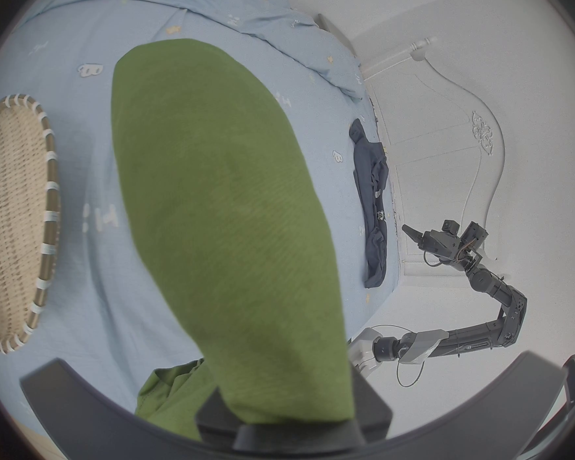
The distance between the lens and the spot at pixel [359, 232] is 526 mm.
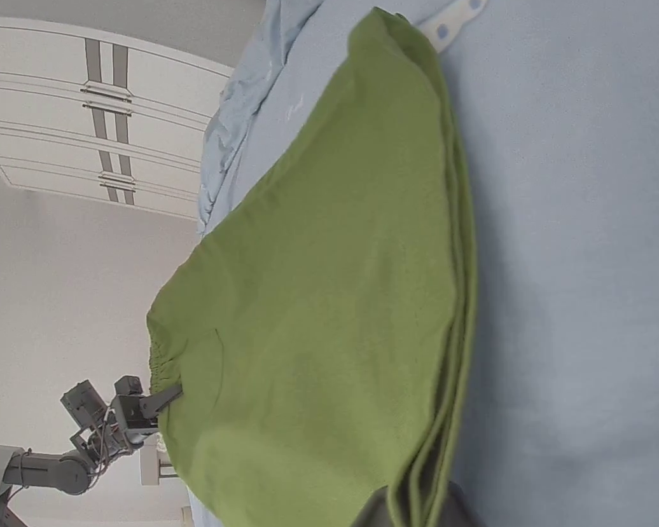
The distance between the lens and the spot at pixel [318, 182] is 175 mm.
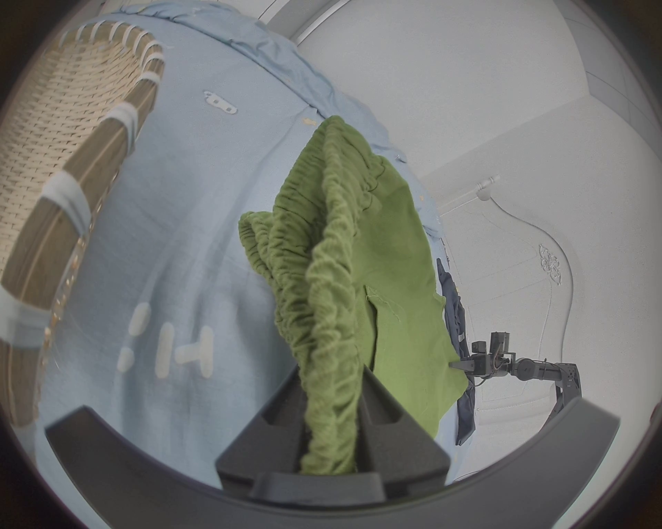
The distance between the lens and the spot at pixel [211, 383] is 72 mm.
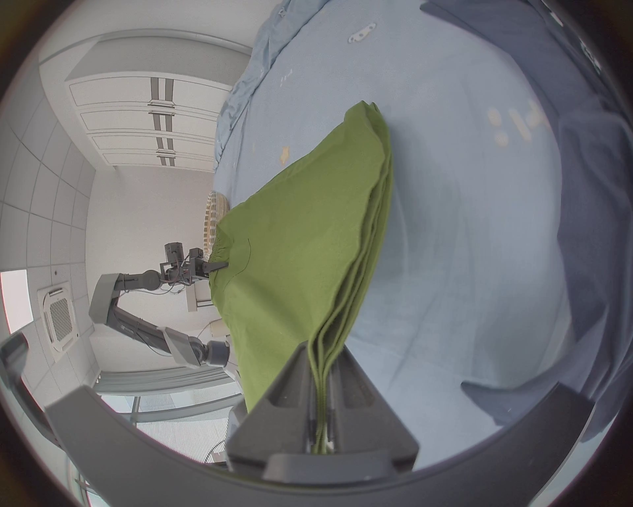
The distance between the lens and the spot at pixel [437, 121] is 93 mm.
